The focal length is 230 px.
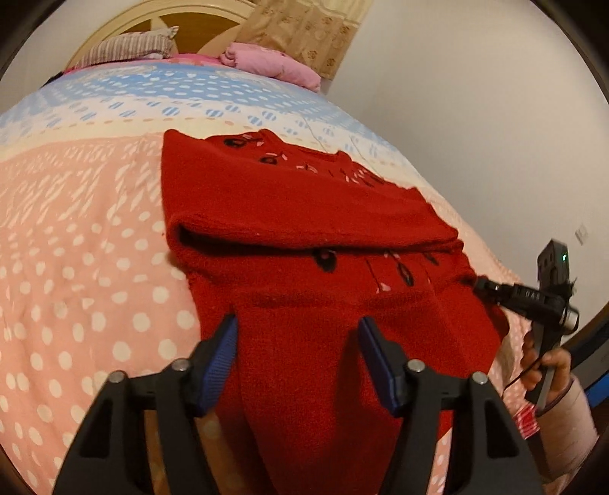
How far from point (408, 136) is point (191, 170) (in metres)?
1.861

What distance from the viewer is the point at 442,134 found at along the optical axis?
122.5 cm

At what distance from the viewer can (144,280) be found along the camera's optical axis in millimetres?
116

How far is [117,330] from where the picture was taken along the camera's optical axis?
0.297 ft

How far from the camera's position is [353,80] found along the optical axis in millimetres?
1542

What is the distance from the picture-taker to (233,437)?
3.12 inches

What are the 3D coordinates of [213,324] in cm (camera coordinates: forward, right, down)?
(11.2, -4.3, 3.3)

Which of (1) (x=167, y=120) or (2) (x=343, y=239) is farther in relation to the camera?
(1) (x=167, y=120)

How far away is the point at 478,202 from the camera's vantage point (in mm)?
1104

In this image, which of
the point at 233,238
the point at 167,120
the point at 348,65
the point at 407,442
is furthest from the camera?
the point at 348,65

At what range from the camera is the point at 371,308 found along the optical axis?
0.152 m

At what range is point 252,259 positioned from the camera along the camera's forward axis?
0.142 metres

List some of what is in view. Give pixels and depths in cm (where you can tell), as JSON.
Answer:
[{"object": "wooden headboard", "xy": [183, 23]}, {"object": "striped pillow", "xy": [133, 48]}, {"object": "pink polka-dot quilt", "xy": [76, 266]}, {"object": "small red knitted sweater", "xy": [304, 213], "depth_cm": 18.0}]

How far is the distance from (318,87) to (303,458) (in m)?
1.525

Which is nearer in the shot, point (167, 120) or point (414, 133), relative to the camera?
point (167, 120)

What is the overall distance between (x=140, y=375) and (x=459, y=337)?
25.4cm

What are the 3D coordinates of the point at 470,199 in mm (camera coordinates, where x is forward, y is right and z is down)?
(1155, 1109, -390)

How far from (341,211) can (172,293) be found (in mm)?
154
